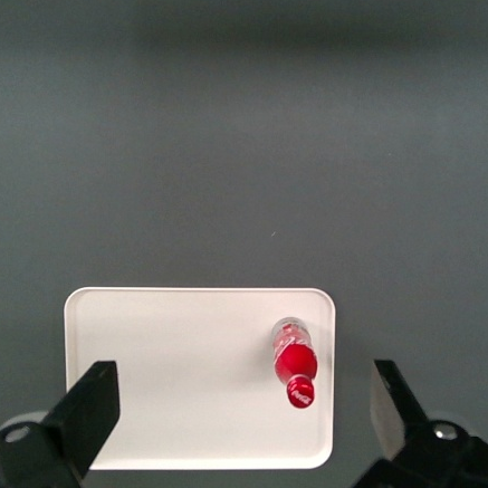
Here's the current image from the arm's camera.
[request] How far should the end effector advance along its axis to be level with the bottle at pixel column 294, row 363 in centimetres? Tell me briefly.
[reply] It's 29.2 centimeters.
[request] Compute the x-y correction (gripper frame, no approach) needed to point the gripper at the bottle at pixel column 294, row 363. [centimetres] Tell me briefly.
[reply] Go 3.7 centimeters to the right and 13.9 centimeters down.
